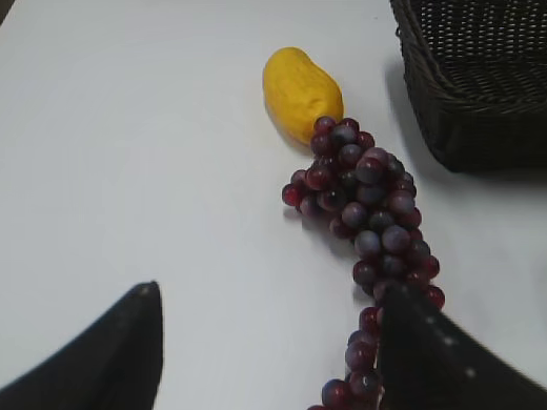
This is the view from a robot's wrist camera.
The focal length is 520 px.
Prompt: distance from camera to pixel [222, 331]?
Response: 0.356 m

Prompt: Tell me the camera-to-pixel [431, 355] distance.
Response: 0.091 m

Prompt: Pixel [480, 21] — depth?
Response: 0.510 m

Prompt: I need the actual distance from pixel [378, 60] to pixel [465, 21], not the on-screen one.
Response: 0.091 m

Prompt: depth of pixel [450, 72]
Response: 0.522 m

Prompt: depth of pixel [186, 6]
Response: 0.612 m

